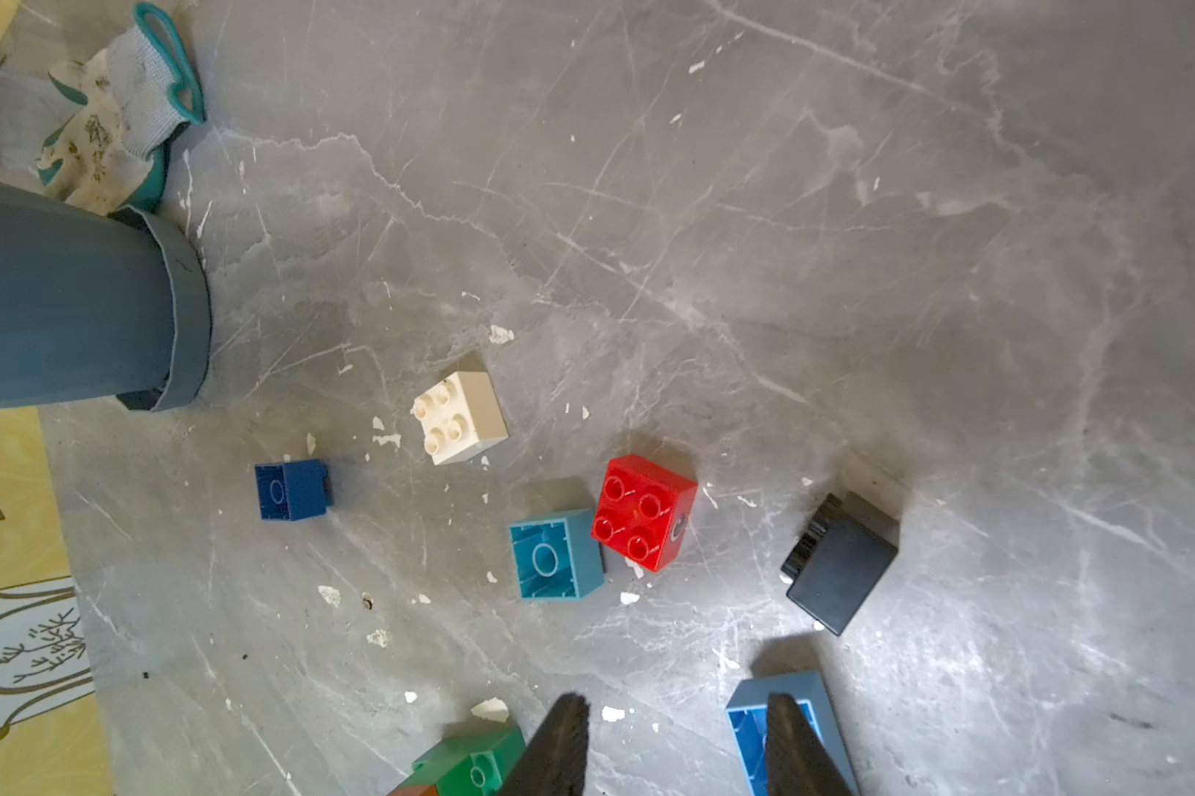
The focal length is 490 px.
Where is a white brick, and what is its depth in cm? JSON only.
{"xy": [459, 418], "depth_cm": 22.3}
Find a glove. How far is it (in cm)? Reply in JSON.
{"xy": [121, 112], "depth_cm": 33.2}
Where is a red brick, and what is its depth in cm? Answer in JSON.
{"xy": [641, 511], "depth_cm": 18.5}
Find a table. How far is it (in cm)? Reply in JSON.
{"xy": [857, 227], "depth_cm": 16.9}
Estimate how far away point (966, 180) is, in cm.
15.5
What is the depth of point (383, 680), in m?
0.30
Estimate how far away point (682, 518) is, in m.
0.20
